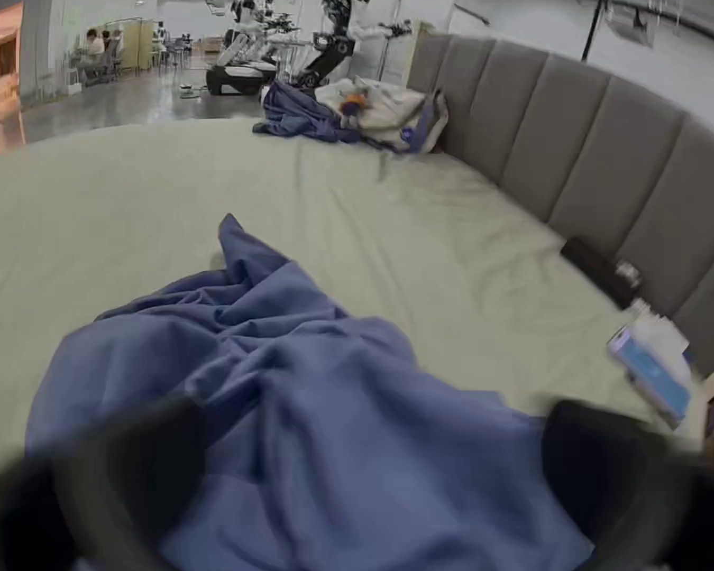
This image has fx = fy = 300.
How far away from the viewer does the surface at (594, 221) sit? 454 mm
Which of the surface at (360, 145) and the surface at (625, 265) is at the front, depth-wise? the surface at (625, 265)
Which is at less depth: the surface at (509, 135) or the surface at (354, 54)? the surface at (509, 135)
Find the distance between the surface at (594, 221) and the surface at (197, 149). 817 mm
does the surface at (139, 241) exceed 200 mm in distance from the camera yes
